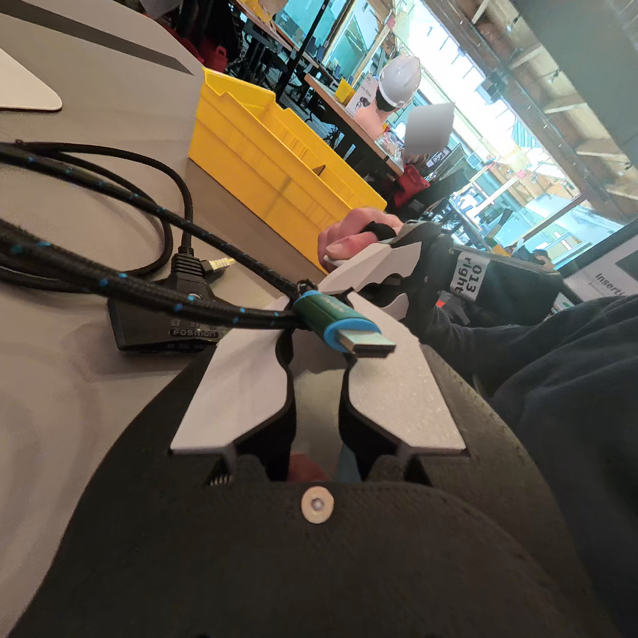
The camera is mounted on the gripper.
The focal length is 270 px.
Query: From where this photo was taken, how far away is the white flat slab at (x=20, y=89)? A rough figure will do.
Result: about 25 cm
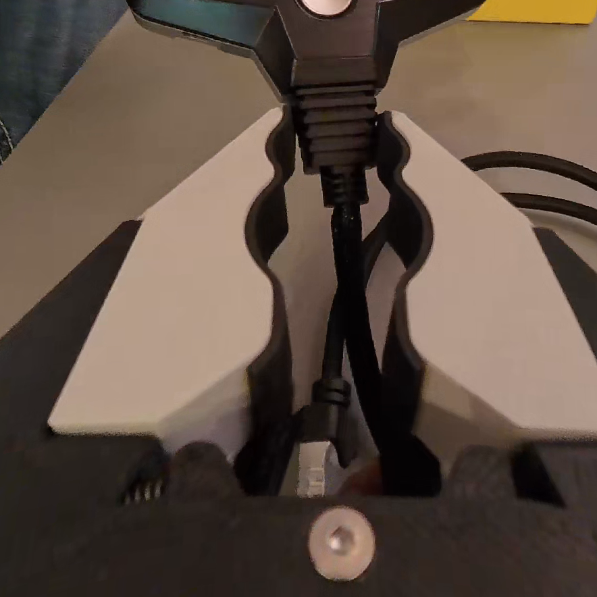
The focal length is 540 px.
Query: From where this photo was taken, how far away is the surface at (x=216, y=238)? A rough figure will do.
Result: about 9 cm
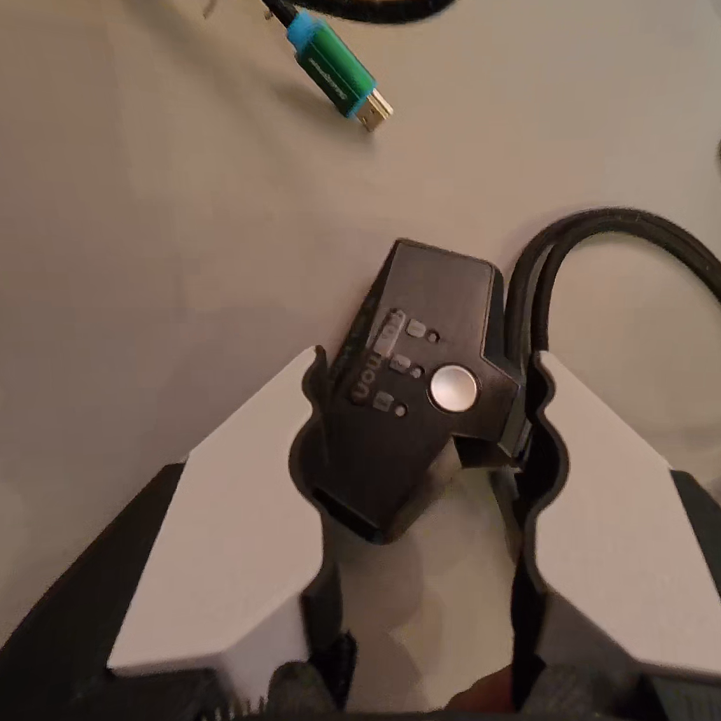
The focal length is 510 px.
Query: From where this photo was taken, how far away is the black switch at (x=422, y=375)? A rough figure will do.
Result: about 15 cm
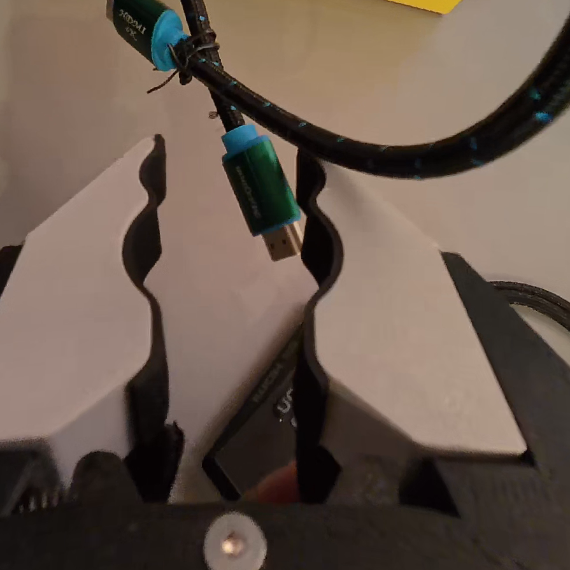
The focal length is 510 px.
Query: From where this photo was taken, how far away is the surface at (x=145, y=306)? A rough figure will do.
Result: about 8 cm
